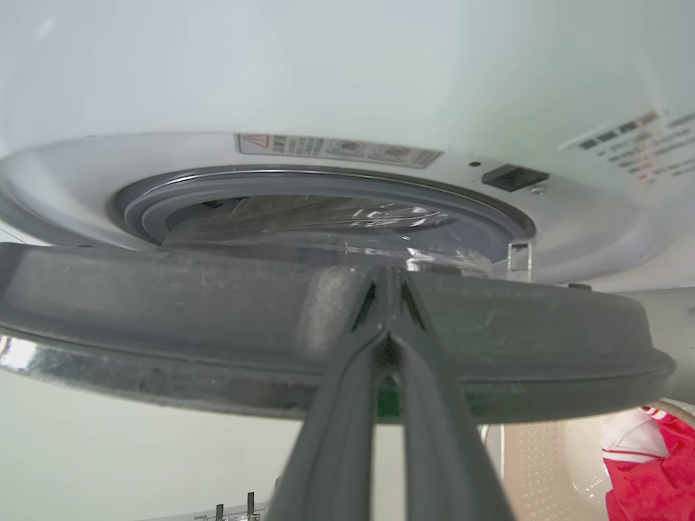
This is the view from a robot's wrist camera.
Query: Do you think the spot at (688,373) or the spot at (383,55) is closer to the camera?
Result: The spot at (383,55).
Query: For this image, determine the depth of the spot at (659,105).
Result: About 8.0 cm from the camera.
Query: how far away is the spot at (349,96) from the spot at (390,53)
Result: They're about 1.9 cm apart.
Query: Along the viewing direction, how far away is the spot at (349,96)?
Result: That's 9.2 cm.
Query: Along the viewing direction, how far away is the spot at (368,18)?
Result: 6.5 cm or so.
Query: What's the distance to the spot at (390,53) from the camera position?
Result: Its depth is about 7.4 cm.
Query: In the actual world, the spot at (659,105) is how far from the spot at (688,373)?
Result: roughly 56.1 cm
